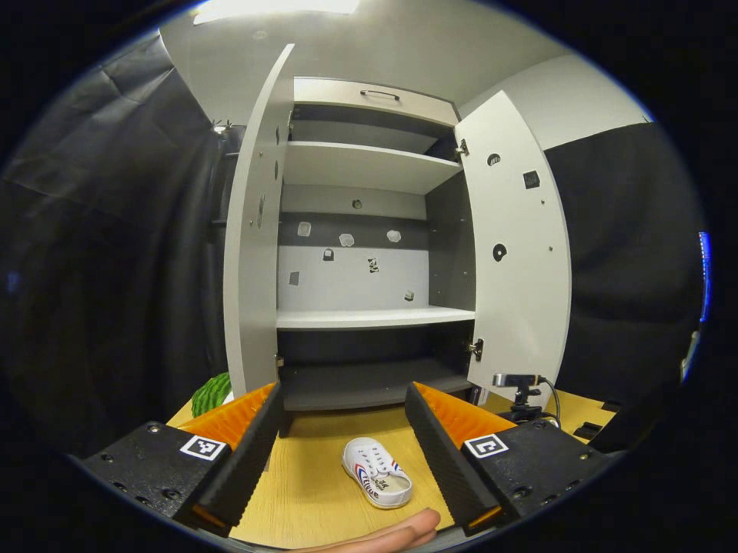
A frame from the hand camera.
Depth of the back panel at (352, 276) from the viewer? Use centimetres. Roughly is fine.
77
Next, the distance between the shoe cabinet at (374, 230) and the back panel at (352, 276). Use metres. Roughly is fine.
0.19
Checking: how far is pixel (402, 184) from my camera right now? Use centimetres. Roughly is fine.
75
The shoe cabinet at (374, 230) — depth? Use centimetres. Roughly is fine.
79
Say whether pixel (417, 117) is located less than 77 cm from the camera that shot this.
yes
